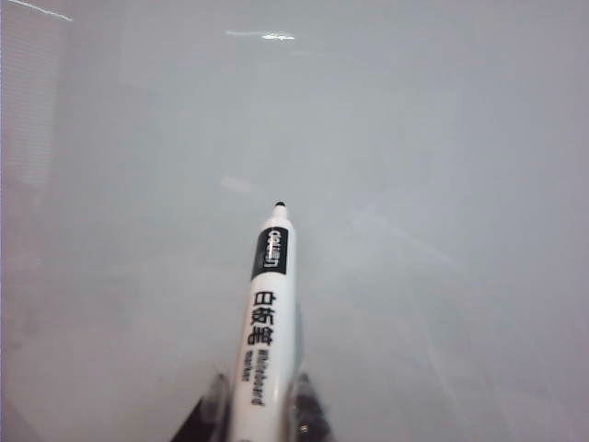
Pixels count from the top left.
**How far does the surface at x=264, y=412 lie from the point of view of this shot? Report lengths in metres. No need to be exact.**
0.08 m.

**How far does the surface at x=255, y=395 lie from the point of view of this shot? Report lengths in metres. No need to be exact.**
0.09 m.

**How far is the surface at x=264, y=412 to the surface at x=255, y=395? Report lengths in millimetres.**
5 mm.

